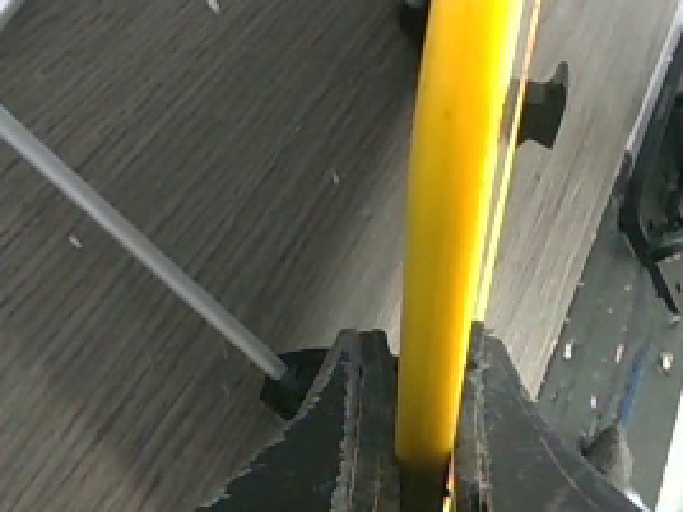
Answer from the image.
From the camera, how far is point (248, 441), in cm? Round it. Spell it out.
twenty-five centimetres
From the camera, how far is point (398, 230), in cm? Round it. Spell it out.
thirty-one centimetres
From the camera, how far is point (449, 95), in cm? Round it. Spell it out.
eight centimetres
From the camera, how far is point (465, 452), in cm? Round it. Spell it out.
ten centimetres
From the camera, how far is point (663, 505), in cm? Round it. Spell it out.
forty-five centimetres
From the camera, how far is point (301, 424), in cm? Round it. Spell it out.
eleven centimetres
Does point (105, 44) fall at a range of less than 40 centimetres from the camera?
yes
